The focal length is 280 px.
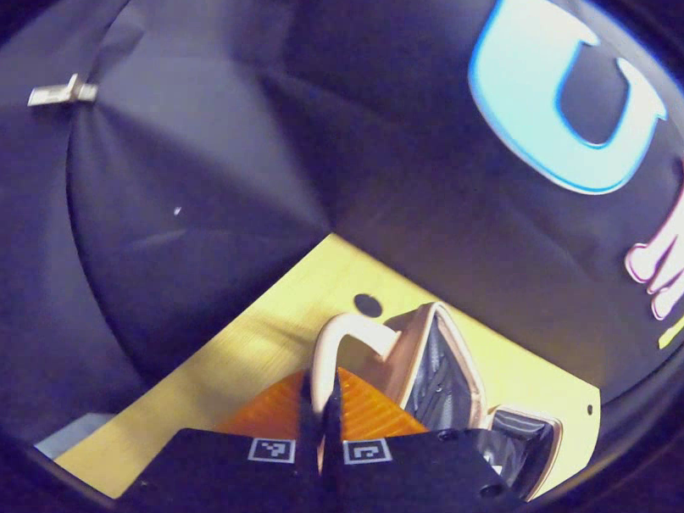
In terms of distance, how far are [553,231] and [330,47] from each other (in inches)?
17.53

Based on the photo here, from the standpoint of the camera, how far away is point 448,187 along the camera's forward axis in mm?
365

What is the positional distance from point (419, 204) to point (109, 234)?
1.603ft

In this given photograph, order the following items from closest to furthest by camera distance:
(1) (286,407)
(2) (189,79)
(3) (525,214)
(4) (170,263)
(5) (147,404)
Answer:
(1) (286,407) → (5) (147,404) → (2) (189,79) → (3) (525,214) → (4) (170,263)

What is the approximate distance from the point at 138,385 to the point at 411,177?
657mm

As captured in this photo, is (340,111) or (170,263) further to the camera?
(170,263)

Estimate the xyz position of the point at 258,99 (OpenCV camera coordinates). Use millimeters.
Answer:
(-122, -266, 328)

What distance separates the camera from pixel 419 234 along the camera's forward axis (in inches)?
17.81

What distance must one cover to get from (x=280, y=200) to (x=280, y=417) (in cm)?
41.9

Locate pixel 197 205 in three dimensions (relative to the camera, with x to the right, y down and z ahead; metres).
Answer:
(-0.238, -0.094, 0.394)

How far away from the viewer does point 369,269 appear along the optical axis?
528 millimetres

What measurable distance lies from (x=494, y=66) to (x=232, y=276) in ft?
1.911

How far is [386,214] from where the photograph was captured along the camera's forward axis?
1.489 feet

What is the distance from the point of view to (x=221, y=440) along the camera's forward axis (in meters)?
0.063

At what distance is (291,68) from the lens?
11.81 inches

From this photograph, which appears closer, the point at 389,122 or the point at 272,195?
the point at 389,122

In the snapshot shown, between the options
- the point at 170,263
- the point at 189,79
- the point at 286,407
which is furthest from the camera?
the point at 170,263

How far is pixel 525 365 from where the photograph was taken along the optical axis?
0.470 m

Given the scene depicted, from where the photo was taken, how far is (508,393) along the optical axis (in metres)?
0.394

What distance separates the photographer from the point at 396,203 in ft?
1.397

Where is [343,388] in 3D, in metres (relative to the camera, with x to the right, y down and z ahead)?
(0.002, 0.074, 0.120)

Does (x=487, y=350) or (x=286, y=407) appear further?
(x=487, y=350)

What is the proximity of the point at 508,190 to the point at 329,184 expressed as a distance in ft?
0.950
